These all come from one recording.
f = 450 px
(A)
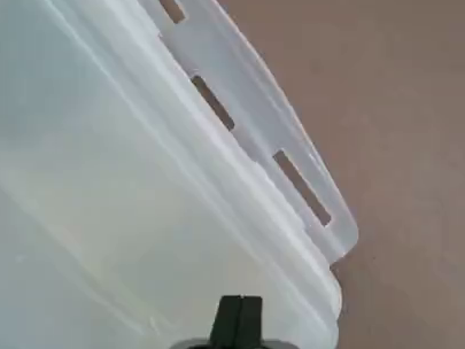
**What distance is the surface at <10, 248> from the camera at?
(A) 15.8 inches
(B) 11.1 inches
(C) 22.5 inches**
(B)

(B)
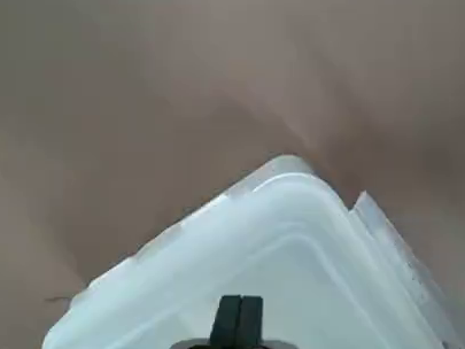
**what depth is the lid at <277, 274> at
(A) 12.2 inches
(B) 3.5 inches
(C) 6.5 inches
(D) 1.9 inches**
(C)

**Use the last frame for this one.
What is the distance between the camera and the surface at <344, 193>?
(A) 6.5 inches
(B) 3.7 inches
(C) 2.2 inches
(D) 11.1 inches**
(D)

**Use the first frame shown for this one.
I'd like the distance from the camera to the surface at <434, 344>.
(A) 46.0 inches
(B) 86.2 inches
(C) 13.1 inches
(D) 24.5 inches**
(C)

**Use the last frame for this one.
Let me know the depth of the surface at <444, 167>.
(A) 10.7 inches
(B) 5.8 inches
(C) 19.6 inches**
(A)

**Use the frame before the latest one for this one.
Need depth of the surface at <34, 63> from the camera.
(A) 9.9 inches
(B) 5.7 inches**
(A)

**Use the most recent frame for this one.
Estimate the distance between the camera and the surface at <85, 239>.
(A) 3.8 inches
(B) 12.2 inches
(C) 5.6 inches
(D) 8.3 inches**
(B)

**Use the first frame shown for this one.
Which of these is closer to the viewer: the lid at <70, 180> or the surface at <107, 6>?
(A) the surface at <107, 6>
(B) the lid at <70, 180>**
(A)

